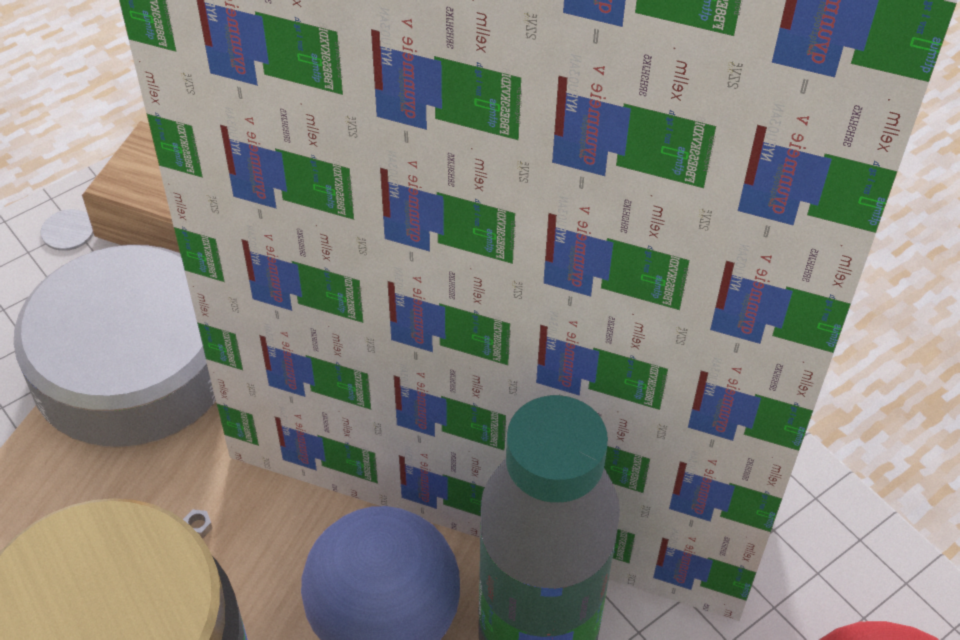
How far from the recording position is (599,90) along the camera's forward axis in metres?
0.34

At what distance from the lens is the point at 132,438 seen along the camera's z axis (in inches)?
21.94

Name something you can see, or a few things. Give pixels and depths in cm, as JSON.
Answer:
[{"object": "can", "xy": [115, 348], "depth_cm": 55.3}, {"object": "nut", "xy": [199, 516], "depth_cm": 54.4}]

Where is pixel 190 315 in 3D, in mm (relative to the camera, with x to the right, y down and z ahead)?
(-117, -2, 564)

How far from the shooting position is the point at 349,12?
0.35m

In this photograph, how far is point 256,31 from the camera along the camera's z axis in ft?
1.22

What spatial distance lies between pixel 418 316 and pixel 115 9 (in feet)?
4.50

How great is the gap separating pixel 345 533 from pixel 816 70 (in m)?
0.24

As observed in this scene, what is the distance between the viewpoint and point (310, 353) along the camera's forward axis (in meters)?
0.48

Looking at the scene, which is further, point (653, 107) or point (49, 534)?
point (49, 534)

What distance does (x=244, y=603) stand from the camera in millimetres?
524

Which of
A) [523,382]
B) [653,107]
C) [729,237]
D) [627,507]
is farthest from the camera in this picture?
[627,507]

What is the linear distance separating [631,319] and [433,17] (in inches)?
4.43

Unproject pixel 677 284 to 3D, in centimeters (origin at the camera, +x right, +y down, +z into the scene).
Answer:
(5.5, -1.0, 39.0)

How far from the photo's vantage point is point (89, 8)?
169.5 cm

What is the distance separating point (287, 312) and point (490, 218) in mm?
103

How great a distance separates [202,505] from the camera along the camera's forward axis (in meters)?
0.55

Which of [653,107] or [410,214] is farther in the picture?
[410,214]
